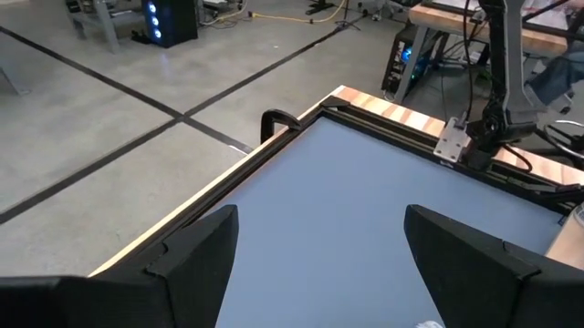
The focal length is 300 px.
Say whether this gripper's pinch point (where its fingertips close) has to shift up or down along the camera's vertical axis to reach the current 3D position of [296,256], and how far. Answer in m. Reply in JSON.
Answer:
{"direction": "down", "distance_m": 0.121}

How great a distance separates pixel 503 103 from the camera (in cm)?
54.1

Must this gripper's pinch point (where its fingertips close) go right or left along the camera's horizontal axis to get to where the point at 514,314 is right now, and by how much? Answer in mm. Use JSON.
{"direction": "right", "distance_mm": 35}

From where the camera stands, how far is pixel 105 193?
150.8 cm

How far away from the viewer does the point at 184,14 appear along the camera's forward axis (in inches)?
113.99

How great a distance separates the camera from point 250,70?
2.721 metres

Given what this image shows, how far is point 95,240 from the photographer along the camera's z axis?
1303mm

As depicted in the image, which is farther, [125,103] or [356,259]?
[125,103]

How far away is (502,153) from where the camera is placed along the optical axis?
2.217 ft

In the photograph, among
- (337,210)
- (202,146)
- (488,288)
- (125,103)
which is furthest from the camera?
(125,103)

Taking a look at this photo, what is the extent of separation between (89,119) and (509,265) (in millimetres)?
2426

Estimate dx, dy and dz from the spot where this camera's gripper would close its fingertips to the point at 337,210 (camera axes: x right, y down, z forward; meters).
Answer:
(0.067, 0.061, 0.428)

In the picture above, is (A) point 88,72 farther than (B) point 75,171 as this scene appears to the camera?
Yes

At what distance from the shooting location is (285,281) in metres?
0.427

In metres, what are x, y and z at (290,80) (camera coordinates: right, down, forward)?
(-0.038, -0.756, 2.607)

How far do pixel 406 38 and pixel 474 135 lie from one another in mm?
1986

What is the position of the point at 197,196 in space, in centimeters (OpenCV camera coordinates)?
(-17.3, 5.4, 52.6)

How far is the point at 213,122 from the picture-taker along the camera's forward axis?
6.660ft

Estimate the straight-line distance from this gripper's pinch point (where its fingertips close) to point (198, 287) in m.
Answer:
0.051

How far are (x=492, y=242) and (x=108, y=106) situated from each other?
8.308ft

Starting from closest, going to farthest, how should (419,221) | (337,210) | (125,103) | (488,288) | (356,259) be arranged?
(488,288), (419,221), (356,259), (337,210), (125,103)

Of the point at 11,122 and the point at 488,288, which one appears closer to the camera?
the point at 488,288

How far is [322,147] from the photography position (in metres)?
0.679

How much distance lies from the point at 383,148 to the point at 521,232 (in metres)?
0.306

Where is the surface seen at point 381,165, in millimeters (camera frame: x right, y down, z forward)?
(190, -2, 644)

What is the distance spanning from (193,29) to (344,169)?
306.5 cm

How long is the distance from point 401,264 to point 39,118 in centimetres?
243.9
